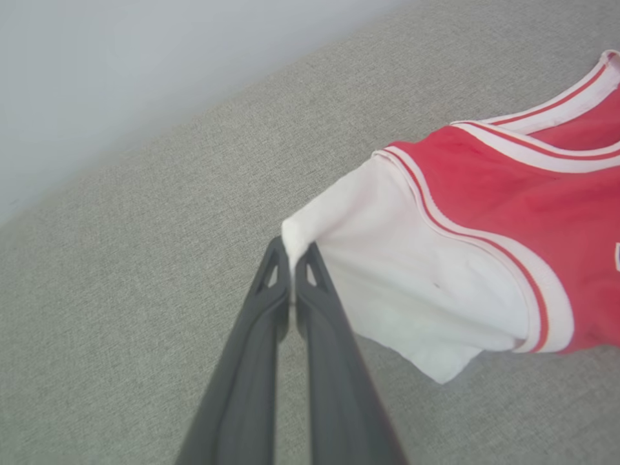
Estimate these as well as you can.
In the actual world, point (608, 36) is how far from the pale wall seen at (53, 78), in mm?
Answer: 555 millimeters
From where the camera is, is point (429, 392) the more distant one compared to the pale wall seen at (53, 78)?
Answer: no
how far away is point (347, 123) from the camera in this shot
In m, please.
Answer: 0.260 meters
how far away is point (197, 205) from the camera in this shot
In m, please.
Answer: 0.251 meters
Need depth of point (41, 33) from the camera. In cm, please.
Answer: 29.9 centimeters
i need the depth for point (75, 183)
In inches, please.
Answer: 11.8 inches
